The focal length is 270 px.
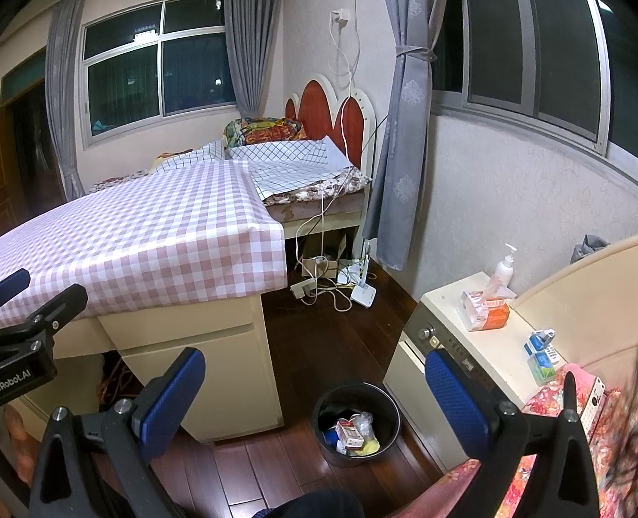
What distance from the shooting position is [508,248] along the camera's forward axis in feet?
2.070

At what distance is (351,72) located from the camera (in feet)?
4.070

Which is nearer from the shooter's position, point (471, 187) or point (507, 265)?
point (507, 265)

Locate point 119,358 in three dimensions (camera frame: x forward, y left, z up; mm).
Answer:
(868, 898, -432)

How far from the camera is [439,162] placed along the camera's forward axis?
91.6 cm

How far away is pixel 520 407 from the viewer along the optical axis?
0.389m

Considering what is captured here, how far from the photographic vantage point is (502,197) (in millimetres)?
693

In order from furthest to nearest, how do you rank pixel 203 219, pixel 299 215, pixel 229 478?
pixel 299 215 > pixel 229 478 > pixel 203 219

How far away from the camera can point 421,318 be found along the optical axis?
70.3cm

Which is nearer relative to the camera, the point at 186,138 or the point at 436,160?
the point at 436,160

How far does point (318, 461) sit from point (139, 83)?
10.217 feet

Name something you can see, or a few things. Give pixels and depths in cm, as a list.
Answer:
- orange tissue pack (486, 311): 55.3 cm
- pump bottle (504, 267): 63.8 cm
- black trash bin (357, 421): 67.8 cm
- pink checked cover (139, 244): 30.4 cm

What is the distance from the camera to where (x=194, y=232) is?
0.329 metres

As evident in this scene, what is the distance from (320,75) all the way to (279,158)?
2.217 ft

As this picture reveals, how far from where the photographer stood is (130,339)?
14.08 inches

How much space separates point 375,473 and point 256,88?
291.4cm

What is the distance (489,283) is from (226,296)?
737 mm

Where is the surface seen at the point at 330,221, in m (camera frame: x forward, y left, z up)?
(1.377, -0.062, 0.199)
